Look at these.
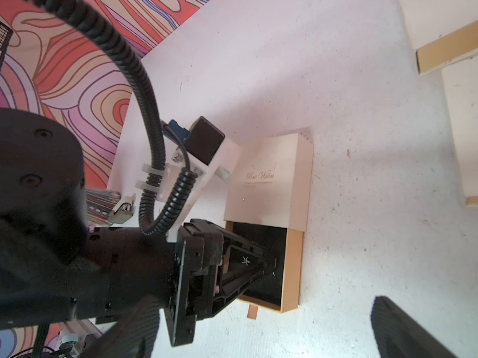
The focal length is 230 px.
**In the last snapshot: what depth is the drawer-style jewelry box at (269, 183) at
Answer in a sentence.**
The estimated depth of the drawer-style jewelry box at (269, 183) from the camera is 25.5 cm.

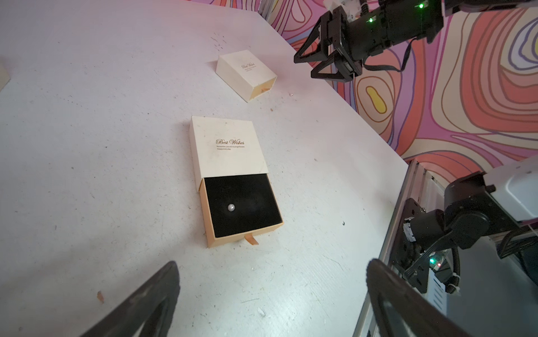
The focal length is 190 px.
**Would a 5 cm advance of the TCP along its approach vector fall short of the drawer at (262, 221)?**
Yes

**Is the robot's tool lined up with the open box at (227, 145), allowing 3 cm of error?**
No

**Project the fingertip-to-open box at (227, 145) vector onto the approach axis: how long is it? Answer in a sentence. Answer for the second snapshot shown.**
The axial distance from the jaws to the open box at (227, 145) is 17.7 cm.

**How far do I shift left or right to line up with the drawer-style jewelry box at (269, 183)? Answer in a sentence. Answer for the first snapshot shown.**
The lateral shift required before the jaws line up with the drawer-style jewelry box at (269, 183) is 0.2 cm right.

